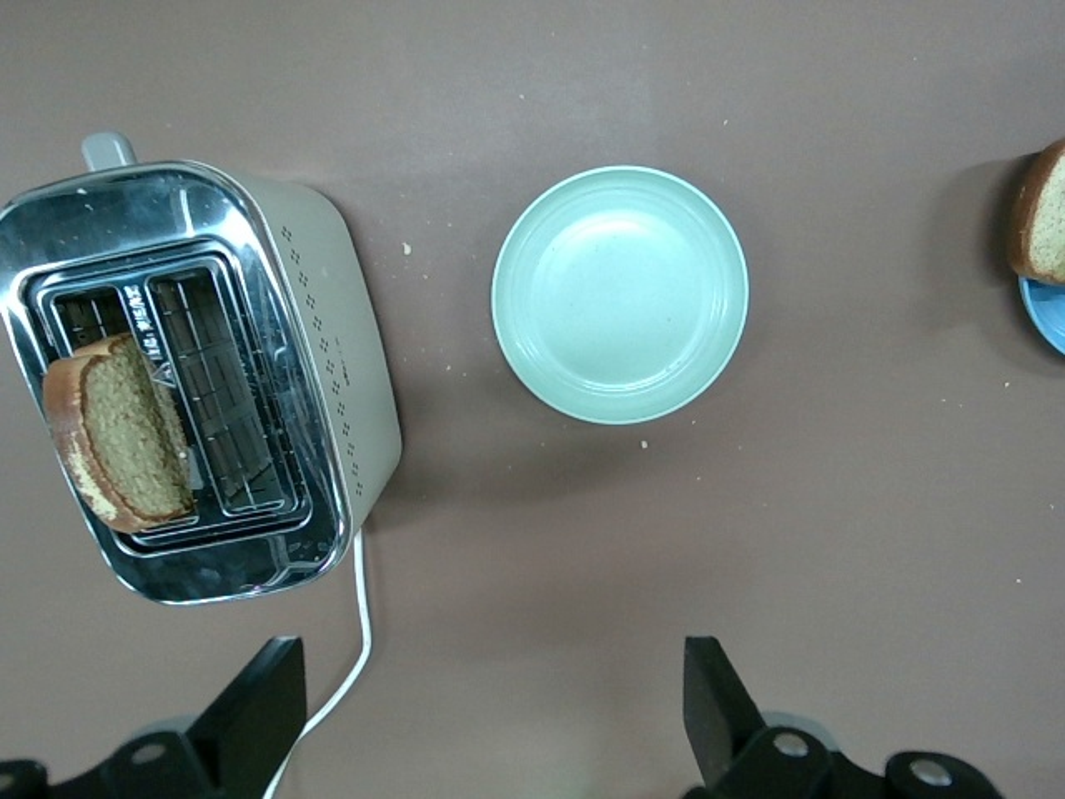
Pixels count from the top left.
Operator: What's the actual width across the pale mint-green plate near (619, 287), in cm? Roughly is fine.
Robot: About 20 centimeters.
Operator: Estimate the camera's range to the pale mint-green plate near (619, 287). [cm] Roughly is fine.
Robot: About 52 centimeters.
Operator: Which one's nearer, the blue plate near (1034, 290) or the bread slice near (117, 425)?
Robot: The bread slice.
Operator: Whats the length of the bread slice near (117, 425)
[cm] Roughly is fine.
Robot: About 10 centimeters.
